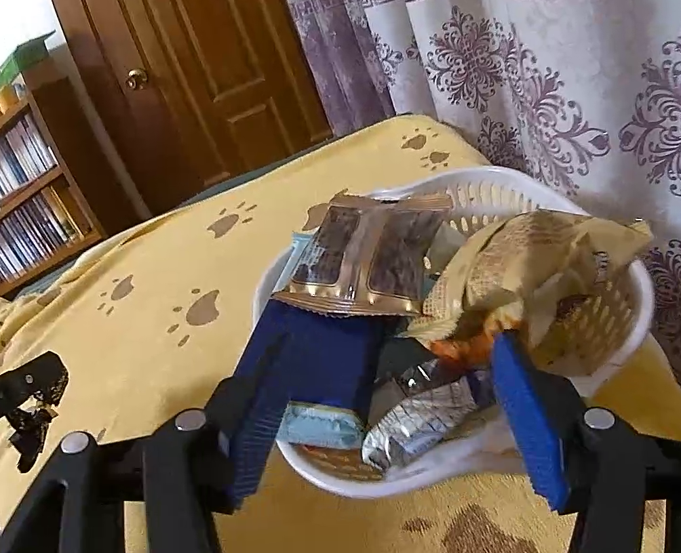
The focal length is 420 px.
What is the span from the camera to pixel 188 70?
119.4cm

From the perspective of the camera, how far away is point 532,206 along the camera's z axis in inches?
8.32

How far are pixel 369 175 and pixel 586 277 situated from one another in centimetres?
31.9

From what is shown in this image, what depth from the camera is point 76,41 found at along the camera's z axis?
1064 mm

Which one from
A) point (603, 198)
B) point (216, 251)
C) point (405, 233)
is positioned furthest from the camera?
point (216, 251)

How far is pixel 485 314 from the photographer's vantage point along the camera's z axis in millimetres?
129

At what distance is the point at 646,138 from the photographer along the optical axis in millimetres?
213

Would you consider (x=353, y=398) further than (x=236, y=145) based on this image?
No

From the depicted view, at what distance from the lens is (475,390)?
0.464 ft

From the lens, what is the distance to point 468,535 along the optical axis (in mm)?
158

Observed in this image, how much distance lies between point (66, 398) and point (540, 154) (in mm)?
486

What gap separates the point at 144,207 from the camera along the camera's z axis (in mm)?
1458

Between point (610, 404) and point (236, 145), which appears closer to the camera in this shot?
point (610, 404)

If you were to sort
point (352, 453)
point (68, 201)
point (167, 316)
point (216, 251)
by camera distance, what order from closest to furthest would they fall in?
point (352, 453) < point (167, 316) < point (216, 251) < point (68, 201)

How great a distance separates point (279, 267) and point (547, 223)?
0.148 meters

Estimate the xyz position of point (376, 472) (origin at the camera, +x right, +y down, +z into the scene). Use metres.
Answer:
(0.011, 0.068, 0.133)

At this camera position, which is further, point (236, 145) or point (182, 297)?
point (236, 145)

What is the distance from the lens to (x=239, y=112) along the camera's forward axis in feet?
4.269

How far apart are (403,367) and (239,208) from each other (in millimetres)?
377

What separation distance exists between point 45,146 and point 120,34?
0.450 meters

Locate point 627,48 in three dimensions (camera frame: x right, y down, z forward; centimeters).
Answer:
(16.6, -13.2, 17.5)

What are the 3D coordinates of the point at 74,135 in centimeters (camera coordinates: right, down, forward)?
(-91.5, -43.7, 113.9)

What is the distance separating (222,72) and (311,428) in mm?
1345
